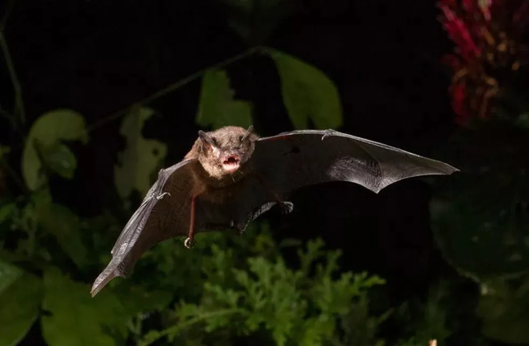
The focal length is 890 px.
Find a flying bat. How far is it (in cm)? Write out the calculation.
Position in the image: (252, 182)
Opposite edges: (120, 233), (456, 169)
Apparent size = √((456 − 120)² + (233 − 169)²) = 342 px
Actual size ≈ 17.9 cm
Depth = focal length × actual size ÷ apparent size = 890 × 17.9 ÷ 342 = 46.6 cm
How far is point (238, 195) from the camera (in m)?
0.470
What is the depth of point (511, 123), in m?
0.697
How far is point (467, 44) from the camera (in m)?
0.709
